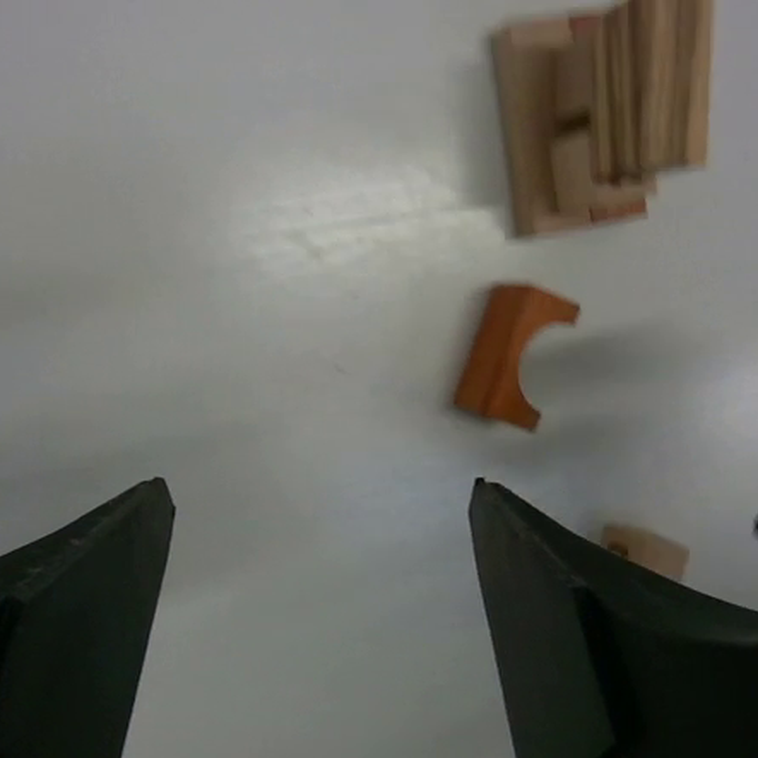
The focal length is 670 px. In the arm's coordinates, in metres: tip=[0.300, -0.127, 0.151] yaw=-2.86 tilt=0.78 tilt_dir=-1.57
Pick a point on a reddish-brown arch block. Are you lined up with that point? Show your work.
Reddish-brown arch block: at (521, 308)
Where the gripper would land, going straight down: (241, 412)
Error right in the image ≈ 0.115 m
Error up in the image ≈ 0.043 m
Image right, in the arm's axes = (cos(yaw), sin(yaw)) = (cos(-2.86), sin(-2.86)) = (-0.961, -0.278)
Image up, in the arm's axes = (-sin(yaw), cos(yaw)) = (0.278, -0.961)
Move = error right × image right + error up × image up = 0.115 × (-0.961, -0.278) + 0.043 × (0.278, -0.961) = (-0.099, -0.073) m
New position = tip + move = (0.300, -0.127) + (-0.099, -0.073) = (0.201, -0.200) m
Distance to move = √((-0.099)² + (-0.073)²) = 0.123 m
Lined up (within 0.02 m)? 0.123 ≥ 0.02, so no
